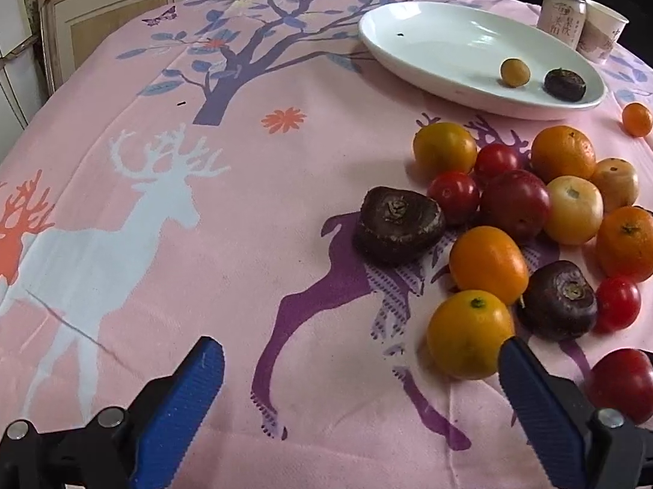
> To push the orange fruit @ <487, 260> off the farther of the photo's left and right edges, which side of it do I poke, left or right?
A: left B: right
B
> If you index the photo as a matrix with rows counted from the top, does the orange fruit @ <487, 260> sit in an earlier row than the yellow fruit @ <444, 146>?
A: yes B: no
B
